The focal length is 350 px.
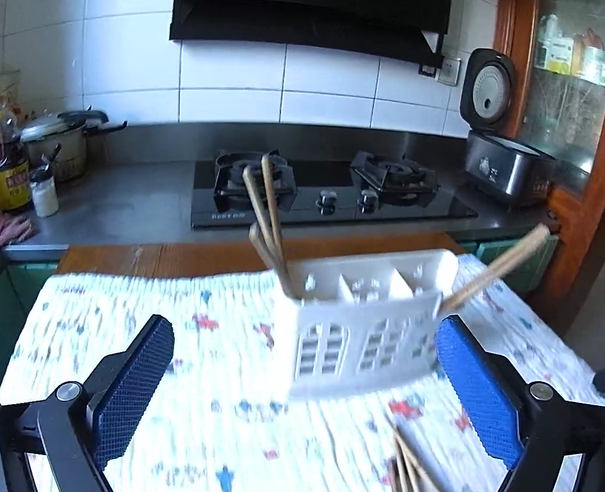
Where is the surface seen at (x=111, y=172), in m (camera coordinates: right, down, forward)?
(-0.574, -0.211, 0.904)

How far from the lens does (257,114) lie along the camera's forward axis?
1.056m

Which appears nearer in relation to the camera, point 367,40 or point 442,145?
point 367,40

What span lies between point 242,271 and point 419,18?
98.5cm

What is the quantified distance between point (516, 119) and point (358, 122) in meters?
0.648

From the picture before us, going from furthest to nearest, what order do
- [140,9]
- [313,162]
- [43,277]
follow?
[313,162]
[140,9]
[43,277]

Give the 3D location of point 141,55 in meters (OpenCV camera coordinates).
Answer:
(-0.496, -0.573, 0.856)

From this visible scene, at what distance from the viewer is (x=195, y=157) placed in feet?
3.433

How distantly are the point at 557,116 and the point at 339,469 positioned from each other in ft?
4.301

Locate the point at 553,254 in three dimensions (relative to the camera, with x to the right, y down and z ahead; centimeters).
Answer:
(88.0, 4.7, 98.2)

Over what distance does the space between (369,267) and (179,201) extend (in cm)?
58.2

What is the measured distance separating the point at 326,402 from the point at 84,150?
3.092 feet

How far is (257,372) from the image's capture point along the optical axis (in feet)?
1.245

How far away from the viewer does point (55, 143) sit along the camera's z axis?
2.377ft

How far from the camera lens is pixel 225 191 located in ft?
2.698

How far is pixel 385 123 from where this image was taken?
1177 mm

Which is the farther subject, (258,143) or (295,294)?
(258,143)

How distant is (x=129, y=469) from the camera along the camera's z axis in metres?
0.245

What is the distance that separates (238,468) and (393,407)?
17.8 centimetres

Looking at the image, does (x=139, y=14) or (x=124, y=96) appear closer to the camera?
(x=139, y=14)

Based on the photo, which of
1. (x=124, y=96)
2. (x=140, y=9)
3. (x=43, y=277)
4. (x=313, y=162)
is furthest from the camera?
(x=313, y=162)

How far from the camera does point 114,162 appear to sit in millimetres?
976

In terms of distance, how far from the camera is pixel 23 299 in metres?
0.592
